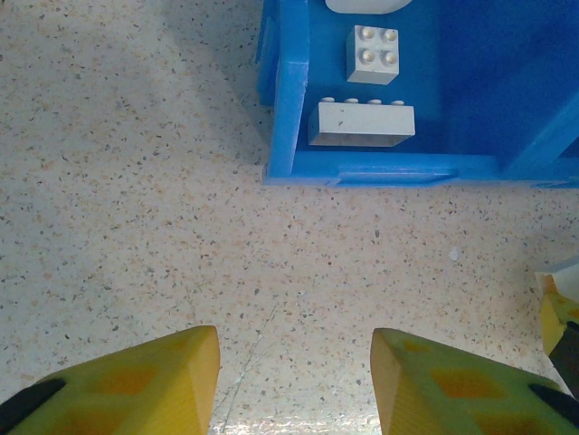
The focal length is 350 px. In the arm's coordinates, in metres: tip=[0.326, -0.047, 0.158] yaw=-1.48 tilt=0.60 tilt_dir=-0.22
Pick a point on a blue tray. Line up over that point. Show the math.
Blue tray: at (489, 76)
Where the gripper would land: (250, 287)
Error right in the picture ≈ 0.143 m
Error up in the picture ≈ 0.134 m
Picture right, in the arm's axes = (cos(yaw), sin(yaw)) = (cos(-1.48), sin(-1.48)) = (0.091, -0.996)
Picture up, in the arm's axes = (-sin(yaw), cos(yaw)) = (0.996, 0.091)
Move = error right × picture right + error up × picture up = 0.143 × (0.091, -0.996) + 0.134 × (0.996, 0.091) = (0.146, -0.130) m
New position = tip + move = (0.326, -0.047) + (0.146, -0.130) = (0.472, -0.177) m
Distance to move = √(0.146² + (-0.130)²) = 0.195 m
Lined up to begin with (within 0.02 m)? 0.195 ≥ 0.02, so no
